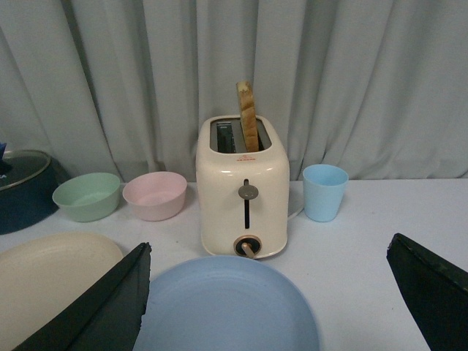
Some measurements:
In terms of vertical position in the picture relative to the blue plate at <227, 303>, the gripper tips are further up.
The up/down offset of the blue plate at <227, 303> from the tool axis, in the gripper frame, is 9.9 in down.
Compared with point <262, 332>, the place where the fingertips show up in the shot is higher.
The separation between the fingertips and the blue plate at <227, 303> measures 11.8 in.
